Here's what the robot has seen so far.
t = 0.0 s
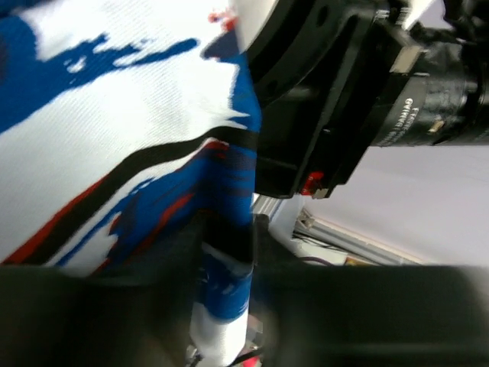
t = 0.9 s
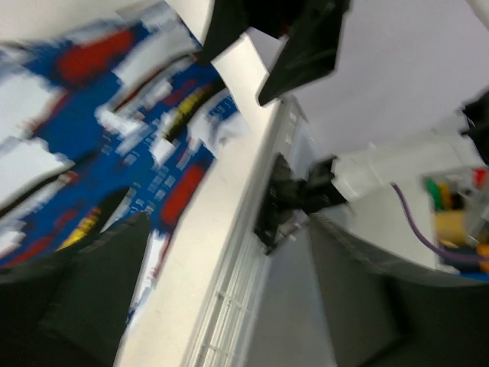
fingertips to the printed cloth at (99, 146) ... 18 cm
